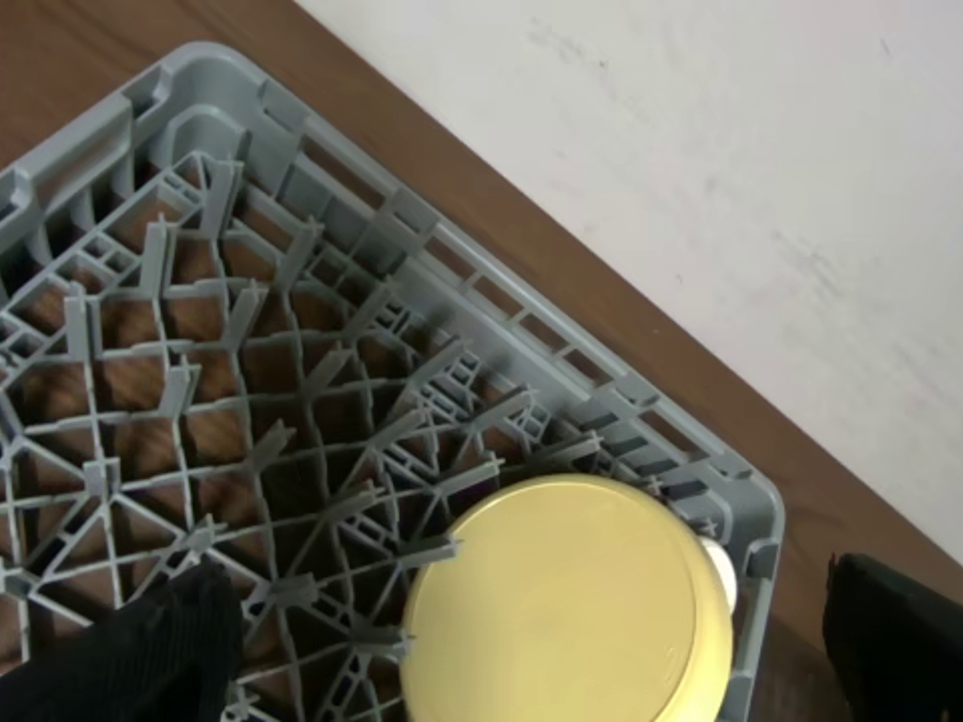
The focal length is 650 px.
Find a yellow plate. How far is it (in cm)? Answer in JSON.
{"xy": [570, 628], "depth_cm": 33.3}
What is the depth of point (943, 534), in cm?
71.8
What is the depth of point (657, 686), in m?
0.30
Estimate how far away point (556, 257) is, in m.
0.58
